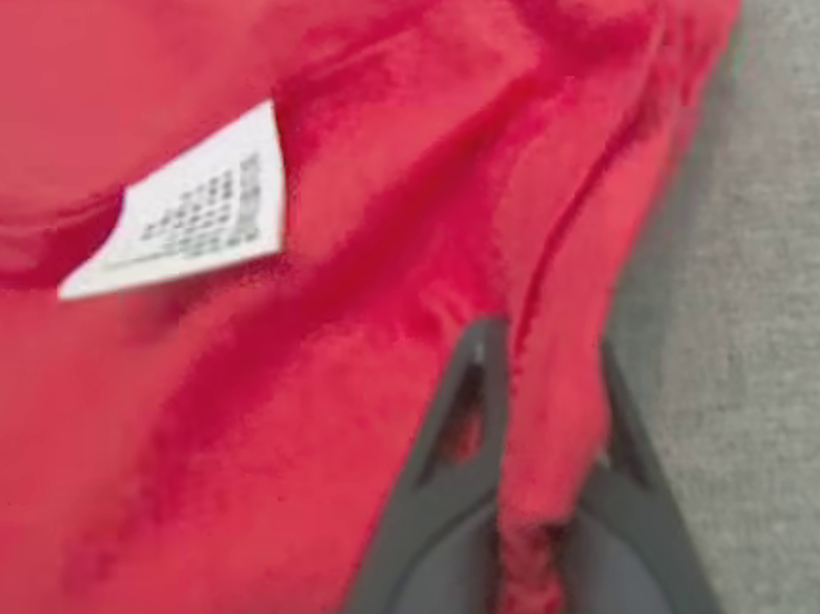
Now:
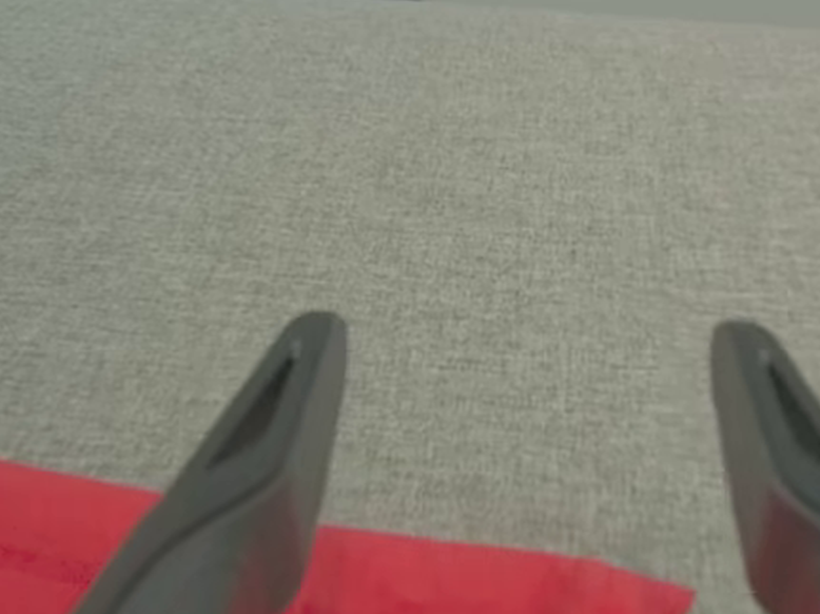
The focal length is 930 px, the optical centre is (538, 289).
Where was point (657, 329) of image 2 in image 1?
out of view
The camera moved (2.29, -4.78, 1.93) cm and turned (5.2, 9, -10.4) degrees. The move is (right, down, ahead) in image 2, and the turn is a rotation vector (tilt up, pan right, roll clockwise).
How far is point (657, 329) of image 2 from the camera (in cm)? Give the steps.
In image 1: out of view, so can't triangulate
Depth ≈ 17.5 cm
